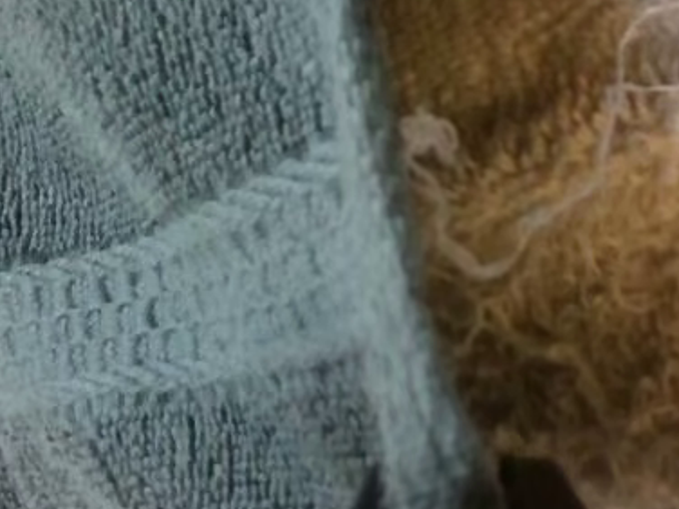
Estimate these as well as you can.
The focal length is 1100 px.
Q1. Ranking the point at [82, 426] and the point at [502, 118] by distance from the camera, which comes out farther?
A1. the point at [82, 426]

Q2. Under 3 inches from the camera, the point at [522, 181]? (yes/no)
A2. no

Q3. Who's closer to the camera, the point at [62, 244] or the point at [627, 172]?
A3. the point at [627, 172]

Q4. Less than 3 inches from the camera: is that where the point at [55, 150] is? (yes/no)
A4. no

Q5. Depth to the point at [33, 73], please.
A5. 6.5 inches

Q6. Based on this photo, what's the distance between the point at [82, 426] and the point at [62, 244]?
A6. 1.1 inches

